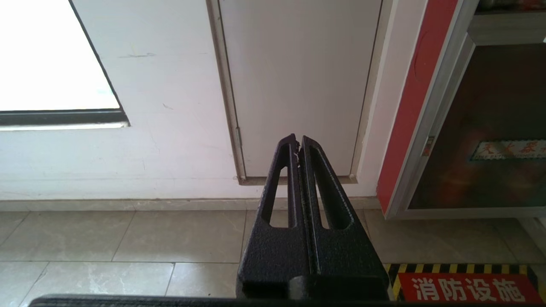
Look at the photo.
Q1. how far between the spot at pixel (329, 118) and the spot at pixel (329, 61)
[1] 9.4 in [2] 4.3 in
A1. 1

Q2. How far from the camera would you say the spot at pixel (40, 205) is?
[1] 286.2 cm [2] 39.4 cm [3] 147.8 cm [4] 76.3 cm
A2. 3

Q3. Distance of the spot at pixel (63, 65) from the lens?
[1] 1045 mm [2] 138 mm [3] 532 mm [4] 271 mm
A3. 1

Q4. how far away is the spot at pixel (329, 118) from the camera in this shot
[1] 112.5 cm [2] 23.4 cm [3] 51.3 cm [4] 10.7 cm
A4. 1

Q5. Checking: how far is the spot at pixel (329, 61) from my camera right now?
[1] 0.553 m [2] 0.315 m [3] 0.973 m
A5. 3

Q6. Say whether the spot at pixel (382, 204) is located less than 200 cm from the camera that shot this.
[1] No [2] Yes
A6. 2

